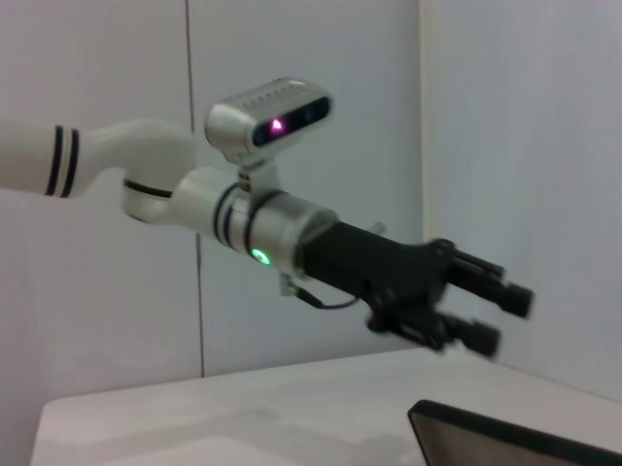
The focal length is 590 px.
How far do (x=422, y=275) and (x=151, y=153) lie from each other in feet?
0.802

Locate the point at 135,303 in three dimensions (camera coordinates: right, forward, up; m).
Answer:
(-0.241, 0.784, -0.091)

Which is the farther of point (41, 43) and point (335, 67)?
point (335, 67)

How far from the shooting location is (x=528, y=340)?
782 millimetres

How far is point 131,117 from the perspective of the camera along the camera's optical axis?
762 millimetres

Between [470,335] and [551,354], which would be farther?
[551,354]

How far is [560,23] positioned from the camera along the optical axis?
0.685m

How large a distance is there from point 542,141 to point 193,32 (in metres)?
0.468

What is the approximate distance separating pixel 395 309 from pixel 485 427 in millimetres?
95

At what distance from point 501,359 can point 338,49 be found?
505 mm

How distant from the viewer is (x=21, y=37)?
2.307 feet

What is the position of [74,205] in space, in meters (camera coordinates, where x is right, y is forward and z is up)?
(-0.305, 0.743, 0.037)

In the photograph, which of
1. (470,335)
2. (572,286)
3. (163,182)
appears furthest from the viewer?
(572,286)

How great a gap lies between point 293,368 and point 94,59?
0.495m

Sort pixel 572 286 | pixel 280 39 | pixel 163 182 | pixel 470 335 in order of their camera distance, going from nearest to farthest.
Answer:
pixel 470 335 < pixel 163 182 < pixel 572 286 < pixel 280 39

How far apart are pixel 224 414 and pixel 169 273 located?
21.8cm

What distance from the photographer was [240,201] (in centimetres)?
46.4

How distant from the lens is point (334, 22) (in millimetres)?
862

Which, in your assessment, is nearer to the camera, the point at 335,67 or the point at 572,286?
the point at 572,286

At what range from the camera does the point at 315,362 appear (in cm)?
89.0

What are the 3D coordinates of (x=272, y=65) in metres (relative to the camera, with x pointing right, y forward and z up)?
(-0.063, 0.829, 0.238)

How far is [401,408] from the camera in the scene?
675 millimetres

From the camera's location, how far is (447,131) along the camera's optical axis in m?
0.894
